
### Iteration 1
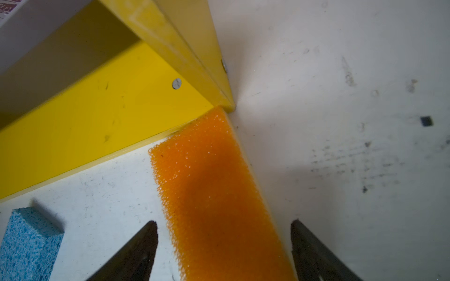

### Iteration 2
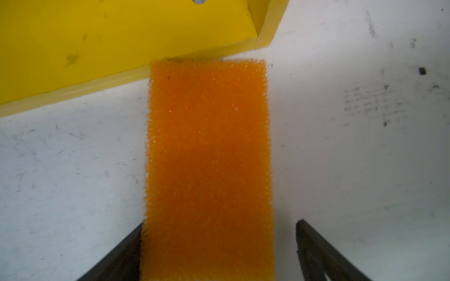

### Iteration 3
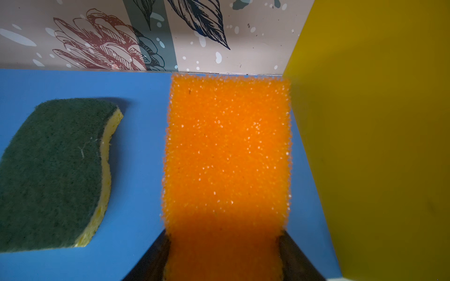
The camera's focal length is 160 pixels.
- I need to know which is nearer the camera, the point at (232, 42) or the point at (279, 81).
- the point at (279, 81)
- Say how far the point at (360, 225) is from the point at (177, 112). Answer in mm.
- Looks like 126 millimetres.
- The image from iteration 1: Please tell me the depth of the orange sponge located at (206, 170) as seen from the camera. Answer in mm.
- The orange sponge located at (206, 170) sits about 105 millimetres away.
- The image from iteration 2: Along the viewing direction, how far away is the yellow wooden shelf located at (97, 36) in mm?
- 101 millimetres or so.
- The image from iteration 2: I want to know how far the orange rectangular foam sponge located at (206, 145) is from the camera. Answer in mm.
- Maybe 87 millimetres.
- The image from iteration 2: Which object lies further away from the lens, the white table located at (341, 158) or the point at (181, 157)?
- It's the white table located at (341, 158).
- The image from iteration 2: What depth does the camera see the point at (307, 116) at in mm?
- That's 109 millimetres.
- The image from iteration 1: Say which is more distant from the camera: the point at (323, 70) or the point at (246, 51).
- The point at (246, 51) lies farther out.
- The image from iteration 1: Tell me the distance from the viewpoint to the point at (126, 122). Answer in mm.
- 152 millimetres.
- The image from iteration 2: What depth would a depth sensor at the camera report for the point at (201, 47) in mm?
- The camera is 102 millimetres from the point at (201, 47).
